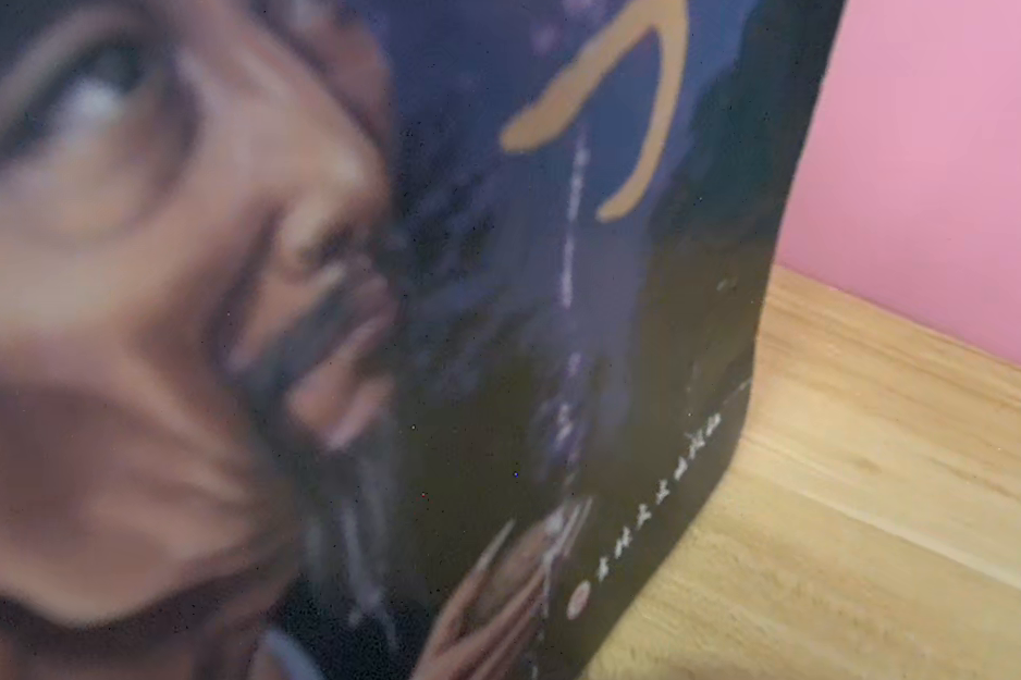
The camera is 11.5 cm above the table.
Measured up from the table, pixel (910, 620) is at 0.0 cm.
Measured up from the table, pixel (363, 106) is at 8.3 cm.
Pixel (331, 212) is 7.7 cm above the table.
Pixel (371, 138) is 8.1 cm above the table.
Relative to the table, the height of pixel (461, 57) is 8.4 cm.
